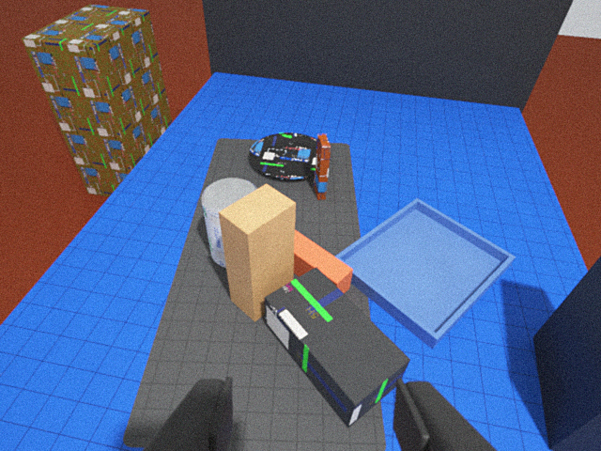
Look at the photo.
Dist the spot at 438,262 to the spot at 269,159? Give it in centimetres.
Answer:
Around 36 centimetres.
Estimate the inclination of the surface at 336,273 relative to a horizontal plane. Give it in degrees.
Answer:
Around 0°.
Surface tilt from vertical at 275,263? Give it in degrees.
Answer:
Around 0°.
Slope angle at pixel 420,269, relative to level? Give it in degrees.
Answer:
Around 0°.
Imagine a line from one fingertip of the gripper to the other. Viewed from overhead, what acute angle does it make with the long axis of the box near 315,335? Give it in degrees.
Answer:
Around 52°.
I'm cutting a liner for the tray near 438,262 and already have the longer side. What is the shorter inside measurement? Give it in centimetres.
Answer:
Around 16 centimetres.
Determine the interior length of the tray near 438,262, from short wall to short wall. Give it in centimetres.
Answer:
Around 19 centimetres.
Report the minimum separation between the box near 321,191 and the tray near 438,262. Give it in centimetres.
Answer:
Around 11 centimetres.
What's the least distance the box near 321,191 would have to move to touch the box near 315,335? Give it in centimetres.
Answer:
Around 20 centimetres.
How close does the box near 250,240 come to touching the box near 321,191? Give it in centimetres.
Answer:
Around 17 centimetres.
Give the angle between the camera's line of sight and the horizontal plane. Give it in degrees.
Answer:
Around 44°.
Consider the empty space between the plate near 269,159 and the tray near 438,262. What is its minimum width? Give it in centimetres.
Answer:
Around 16 centimetres.
